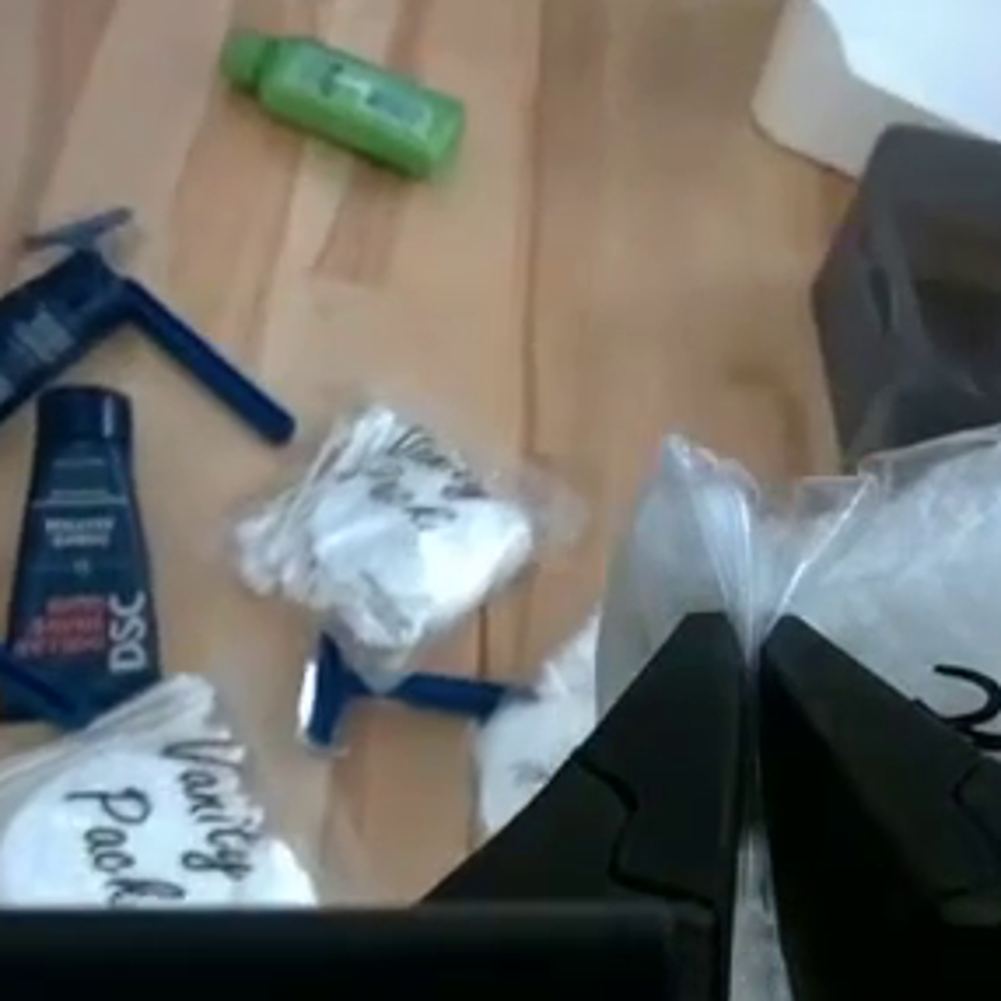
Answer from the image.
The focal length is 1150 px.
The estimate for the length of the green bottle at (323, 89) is 10.4 cm.
